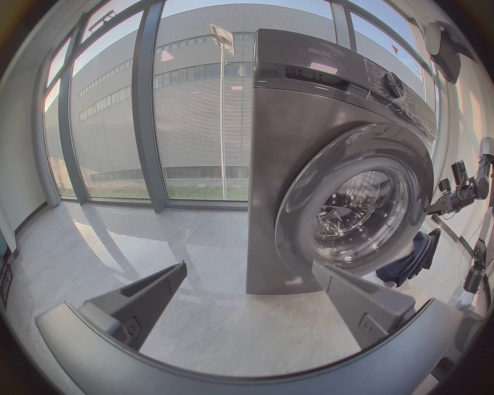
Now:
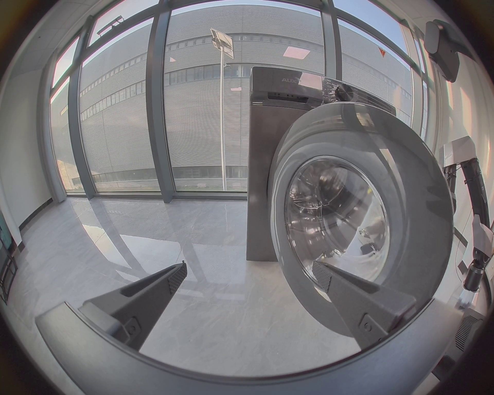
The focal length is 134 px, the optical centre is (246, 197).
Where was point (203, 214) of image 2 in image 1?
[198, 228]
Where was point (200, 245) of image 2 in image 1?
[192, 269]
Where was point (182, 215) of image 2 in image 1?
[174, 228]
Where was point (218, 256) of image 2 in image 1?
[212, 284]
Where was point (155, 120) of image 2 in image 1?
[143, 120]
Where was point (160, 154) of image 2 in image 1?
[150, 158]
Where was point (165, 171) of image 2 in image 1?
[156, 177]
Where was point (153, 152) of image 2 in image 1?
[142, 155]
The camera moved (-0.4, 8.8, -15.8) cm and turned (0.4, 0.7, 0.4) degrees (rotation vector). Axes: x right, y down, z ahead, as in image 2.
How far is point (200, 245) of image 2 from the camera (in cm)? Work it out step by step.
Match in image 1: (192, 269)
Lens distortion: too large to triangulate
Estimated depth ≈ 78.0 cm
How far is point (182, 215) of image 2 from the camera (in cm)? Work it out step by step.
Match in image 1: (174, 228)
Lens distortion: too large to triangulate
Estimated depth ≈ 104.6 cm
